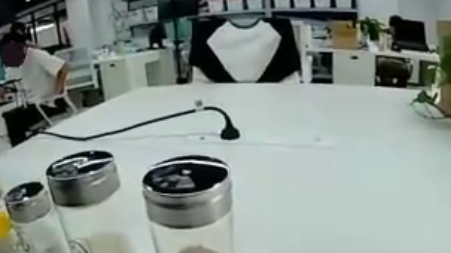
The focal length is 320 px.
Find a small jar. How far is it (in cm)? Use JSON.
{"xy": [186, 189], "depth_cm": 17.0}
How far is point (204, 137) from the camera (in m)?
0.599
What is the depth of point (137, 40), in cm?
545.6
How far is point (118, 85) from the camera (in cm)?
342.9
